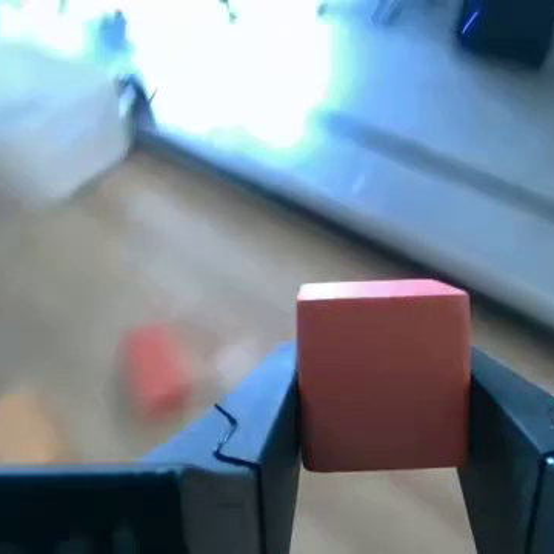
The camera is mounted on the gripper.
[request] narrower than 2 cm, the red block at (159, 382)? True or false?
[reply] False
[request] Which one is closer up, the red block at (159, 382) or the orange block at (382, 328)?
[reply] The orange block
